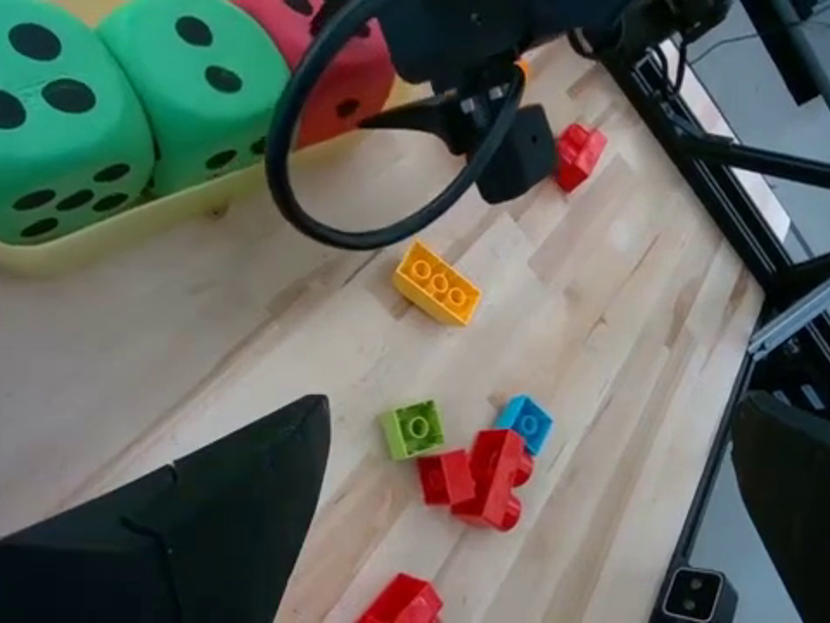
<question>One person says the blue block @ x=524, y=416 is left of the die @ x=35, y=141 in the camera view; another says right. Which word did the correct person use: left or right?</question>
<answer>right</answer>
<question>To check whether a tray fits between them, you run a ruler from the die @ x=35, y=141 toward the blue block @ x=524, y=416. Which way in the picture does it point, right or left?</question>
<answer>right</answer>
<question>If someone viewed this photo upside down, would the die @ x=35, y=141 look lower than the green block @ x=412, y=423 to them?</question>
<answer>yes</answer>
